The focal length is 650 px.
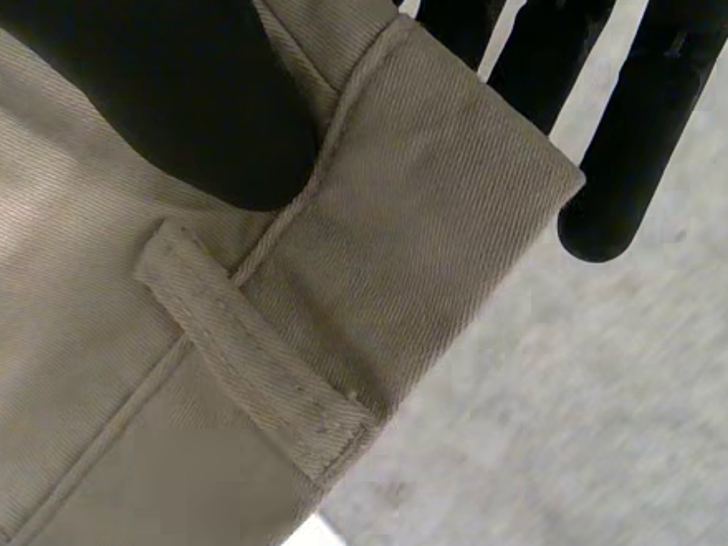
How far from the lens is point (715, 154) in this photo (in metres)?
0.492

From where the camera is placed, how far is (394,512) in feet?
1.981

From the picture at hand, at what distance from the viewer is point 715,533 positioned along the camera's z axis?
509 millimetres

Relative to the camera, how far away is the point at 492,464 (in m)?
0.570

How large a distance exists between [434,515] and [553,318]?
0.677 ft

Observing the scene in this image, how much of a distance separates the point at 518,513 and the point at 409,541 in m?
0.104

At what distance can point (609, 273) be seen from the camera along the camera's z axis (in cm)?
52.5

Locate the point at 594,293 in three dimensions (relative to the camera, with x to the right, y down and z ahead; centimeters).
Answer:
(19.0, 1.7, 53.1)

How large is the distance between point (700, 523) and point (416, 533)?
23.7cm

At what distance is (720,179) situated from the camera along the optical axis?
19.35 inches

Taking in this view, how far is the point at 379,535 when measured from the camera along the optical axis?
1.998ft

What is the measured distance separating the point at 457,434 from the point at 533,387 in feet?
0.262

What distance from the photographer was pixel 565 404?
1.791 ft

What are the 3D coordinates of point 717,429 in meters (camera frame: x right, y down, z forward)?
(0.277, 0.123, 0.504)

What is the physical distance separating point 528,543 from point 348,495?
0.168m

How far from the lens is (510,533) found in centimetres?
56.4

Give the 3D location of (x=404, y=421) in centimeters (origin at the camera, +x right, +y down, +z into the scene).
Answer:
(3.7, 13.4, 59.8)
